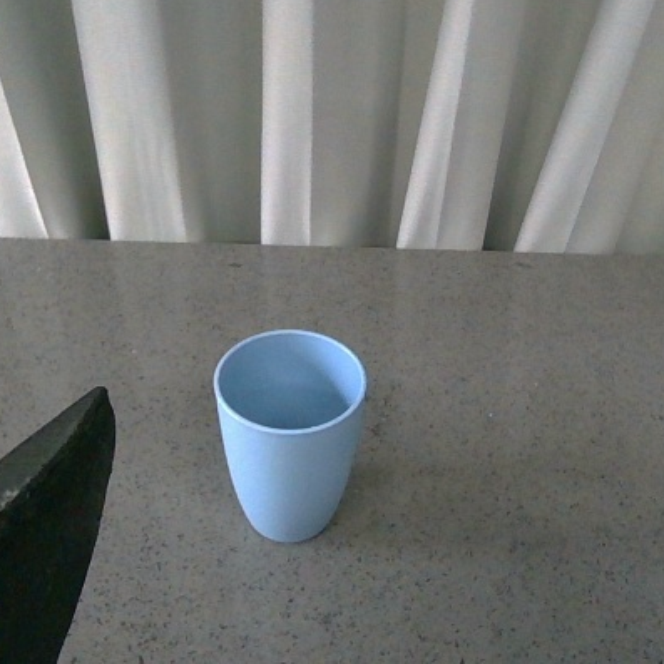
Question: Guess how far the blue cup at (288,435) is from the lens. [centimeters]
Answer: Estimated at 31.1 cm.

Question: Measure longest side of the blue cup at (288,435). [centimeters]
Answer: My estimate is 11.9 cm.

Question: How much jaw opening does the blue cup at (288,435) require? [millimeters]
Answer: I'd estimate 70 mm.

